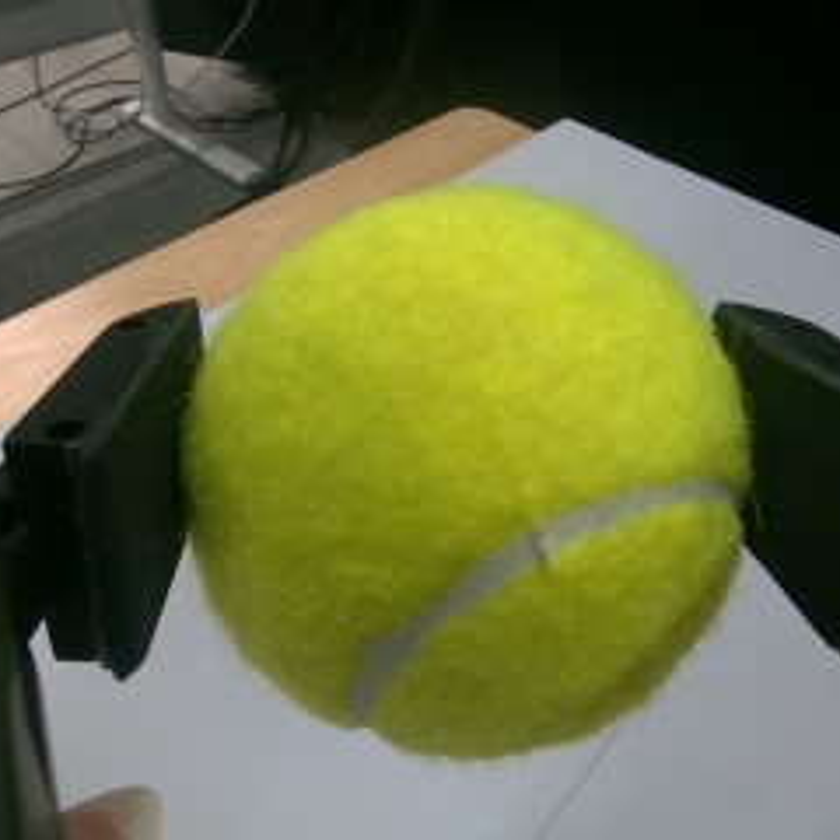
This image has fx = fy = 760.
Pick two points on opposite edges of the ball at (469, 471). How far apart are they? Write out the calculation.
Physical size ≈ 5.4 cm
Edges: (469, 187), (469, 757)
Size in pixels = 757 - 187 = 570 px
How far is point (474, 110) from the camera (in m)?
0.680
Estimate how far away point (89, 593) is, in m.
0.074
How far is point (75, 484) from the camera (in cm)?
7.0
